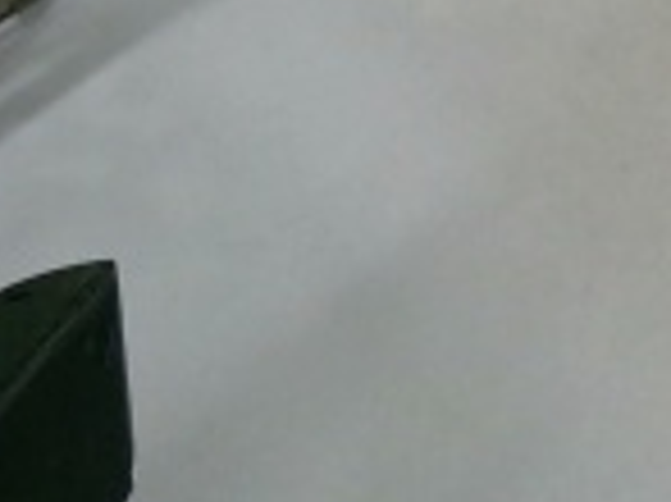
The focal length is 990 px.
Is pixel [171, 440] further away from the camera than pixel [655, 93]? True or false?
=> false
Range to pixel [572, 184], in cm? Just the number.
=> 21.8
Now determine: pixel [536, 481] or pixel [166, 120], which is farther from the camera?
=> pixel [166, 120]
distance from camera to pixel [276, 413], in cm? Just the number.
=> 19.6
